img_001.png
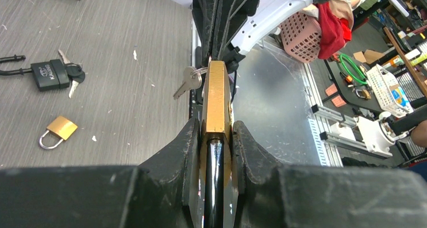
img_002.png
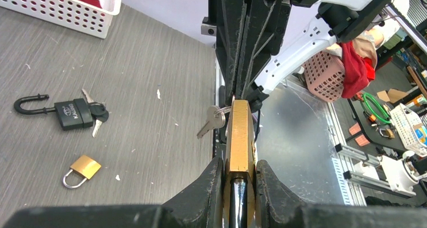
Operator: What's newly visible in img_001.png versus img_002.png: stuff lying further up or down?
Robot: down
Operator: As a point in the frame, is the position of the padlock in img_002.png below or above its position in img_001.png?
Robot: below
